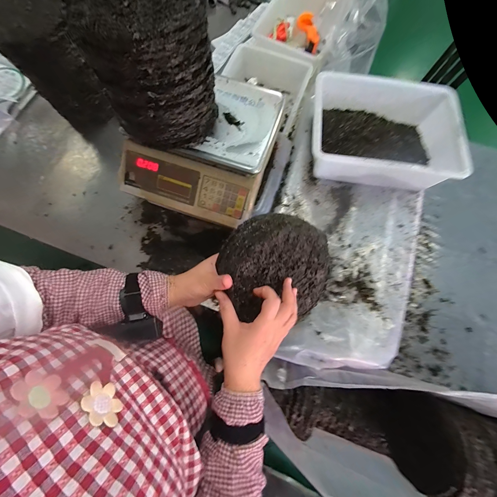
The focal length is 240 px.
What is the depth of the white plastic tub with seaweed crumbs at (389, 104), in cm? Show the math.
Endpoints: (311, 131), (469, 149)
Physical size ≈ 41.8 cm
Size in pixels = √((469 - 311)² + (149 - 131)²) = 159 px
Distance from the camera = focal length · physical size / size in pixels = 240 · 41.8 / 159 = 63.1 cm
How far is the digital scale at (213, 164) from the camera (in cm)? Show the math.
Endpoints: (221, 76), (177, 211)
Physical size ≈ 34.0 cm
Size in pixels = √((221 - 177)² + (211 - 76)²) = 142 px
Distance from the camera = focal length · physical size / size in pixels = 240 · 34.0 / 142 = 57.5 cm
